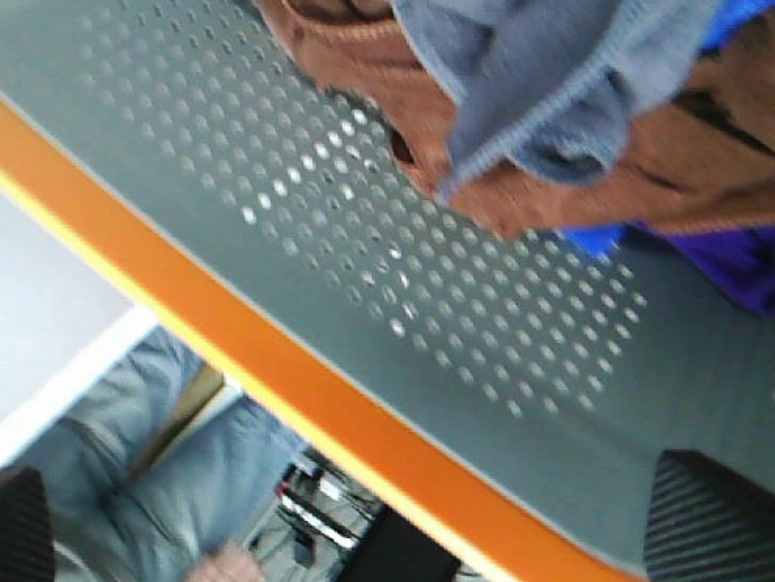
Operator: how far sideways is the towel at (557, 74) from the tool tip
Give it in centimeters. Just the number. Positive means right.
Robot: 6.2
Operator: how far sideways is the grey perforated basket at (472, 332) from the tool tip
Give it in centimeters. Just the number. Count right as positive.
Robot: 5.4
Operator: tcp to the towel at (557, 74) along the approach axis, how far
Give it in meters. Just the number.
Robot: 0.126
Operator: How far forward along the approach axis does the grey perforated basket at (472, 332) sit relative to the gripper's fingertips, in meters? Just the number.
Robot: 0.181
